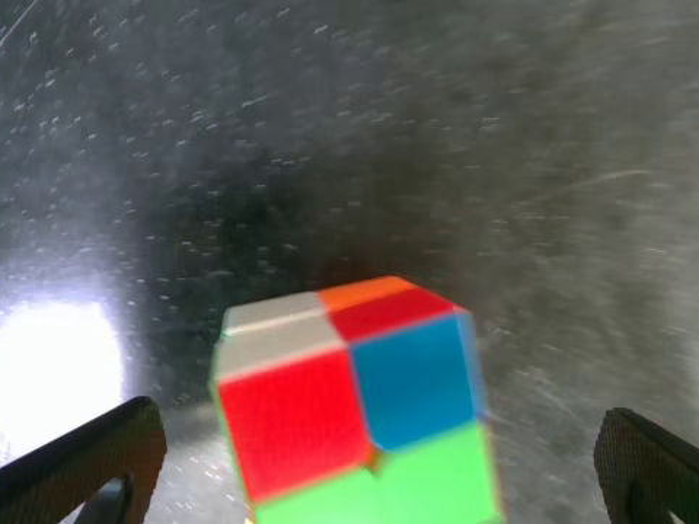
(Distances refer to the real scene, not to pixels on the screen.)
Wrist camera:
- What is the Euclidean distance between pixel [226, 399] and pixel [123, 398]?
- 0.061m
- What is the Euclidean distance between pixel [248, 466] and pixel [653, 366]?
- 0.154m
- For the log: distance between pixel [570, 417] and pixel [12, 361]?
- 0.171m
